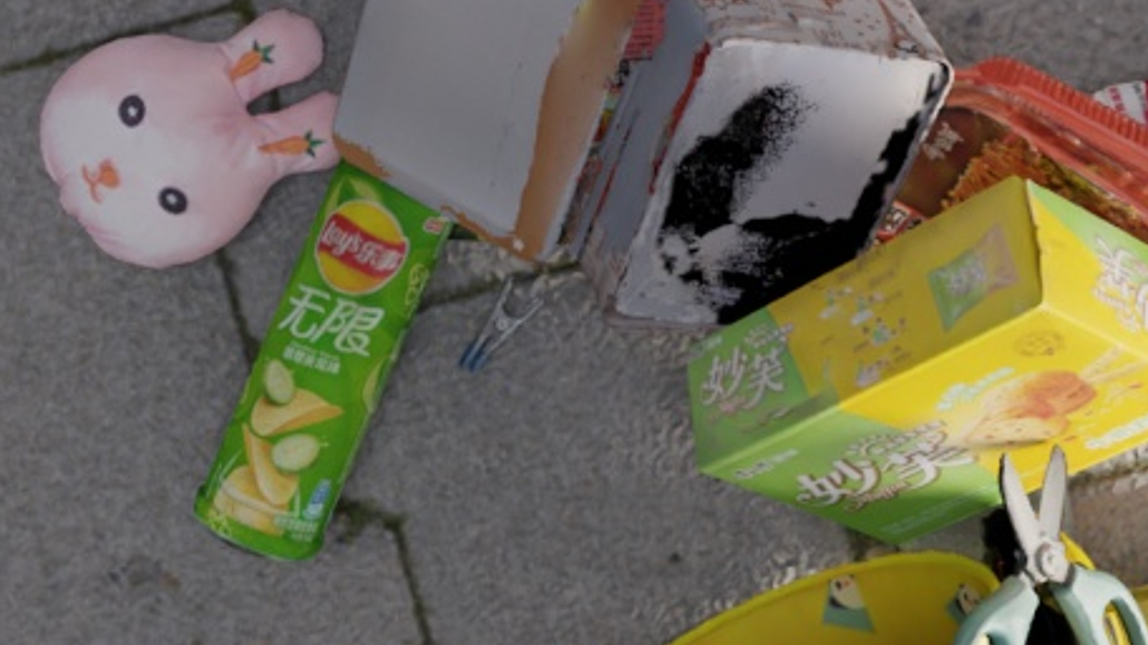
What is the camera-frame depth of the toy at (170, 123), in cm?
120.6
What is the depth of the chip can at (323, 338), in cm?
119.9
